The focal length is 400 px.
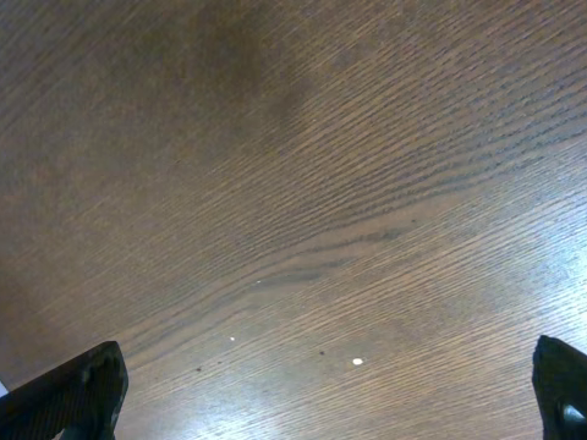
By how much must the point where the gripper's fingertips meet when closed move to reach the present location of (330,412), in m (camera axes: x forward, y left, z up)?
(0.160, -0.019, -0.090)

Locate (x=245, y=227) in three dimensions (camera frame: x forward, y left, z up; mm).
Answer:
(230, 27, -5)

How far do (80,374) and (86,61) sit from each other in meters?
0.201

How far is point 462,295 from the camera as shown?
21.1 cm

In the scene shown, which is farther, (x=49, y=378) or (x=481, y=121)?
(x=481, y=121)

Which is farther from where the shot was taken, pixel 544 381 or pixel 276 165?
pixel 276 165

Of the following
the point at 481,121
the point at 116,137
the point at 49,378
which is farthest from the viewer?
the point at 116,137

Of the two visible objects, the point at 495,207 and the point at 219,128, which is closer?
the point at 495,207

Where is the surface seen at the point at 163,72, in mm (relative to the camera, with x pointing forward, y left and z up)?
(214, 69, 78)

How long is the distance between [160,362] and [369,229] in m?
0.173

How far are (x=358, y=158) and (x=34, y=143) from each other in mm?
196

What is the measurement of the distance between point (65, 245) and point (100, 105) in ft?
0.318

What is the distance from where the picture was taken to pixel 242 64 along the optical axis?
203 millimetres

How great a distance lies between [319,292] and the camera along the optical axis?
0.231 metres

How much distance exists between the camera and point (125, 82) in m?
0.221

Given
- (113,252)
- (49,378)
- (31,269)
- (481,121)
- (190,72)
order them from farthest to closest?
(31,269) → (113,252) → (190,72) → (481,121) → (49,378)

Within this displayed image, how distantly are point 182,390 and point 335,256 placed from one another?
0.496 feet

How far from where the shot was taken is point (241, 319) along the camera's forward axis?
249mm

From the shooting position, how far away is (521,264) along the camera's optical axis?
19.8 cm

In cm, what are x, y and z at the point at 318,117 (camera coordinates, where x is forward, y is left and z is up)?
(20.1, -1.3, 5.2)

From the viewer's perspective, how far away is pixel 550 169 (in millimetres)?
182

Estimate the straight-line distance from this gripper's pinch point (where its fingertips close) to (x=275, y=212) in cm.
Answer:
13.4

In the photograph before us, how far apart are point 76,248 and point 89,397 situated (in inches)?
8.38

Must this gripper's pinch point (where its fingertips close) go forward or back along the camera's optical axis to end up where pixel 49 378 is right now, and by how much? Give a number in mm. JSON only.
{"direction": "back", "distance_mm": 20}

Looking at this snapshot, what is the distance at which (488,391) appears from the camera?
224mm

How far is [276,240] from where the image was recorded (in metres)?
0.227

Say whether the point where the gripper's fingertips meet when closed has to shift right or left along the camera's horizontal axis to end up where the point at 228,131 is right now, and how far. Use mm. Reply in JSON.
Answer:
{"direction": "left", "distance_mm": 40}
